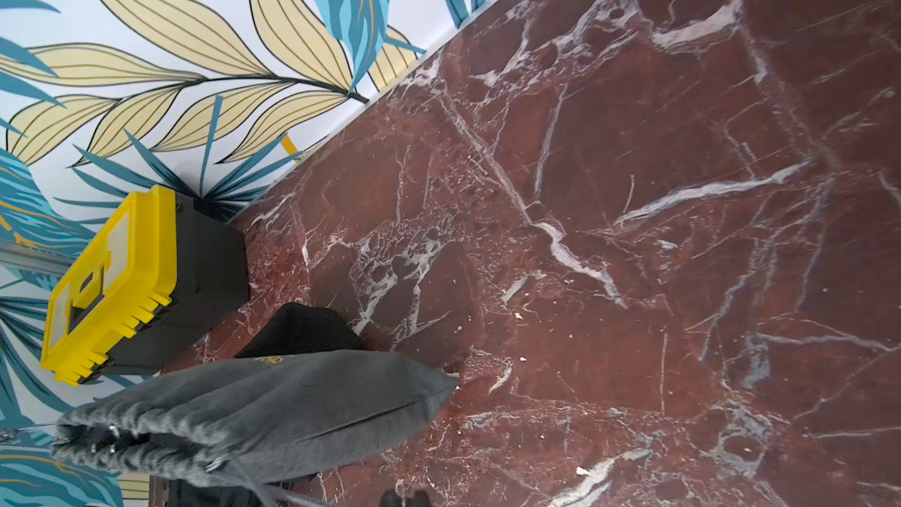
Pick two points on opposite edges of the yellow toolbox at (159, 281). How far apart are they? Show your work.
True span ≈ 36.0 cm
Edge pixels: (76, 384), (210, 218)
Span in pixels = sqrt((210 - 76)^2 + (384 - 218)^2) = 213 px
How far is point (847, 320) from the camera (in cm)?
25.7
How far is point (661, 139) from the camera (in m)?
0.343
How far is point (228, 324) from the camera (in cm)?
67.0
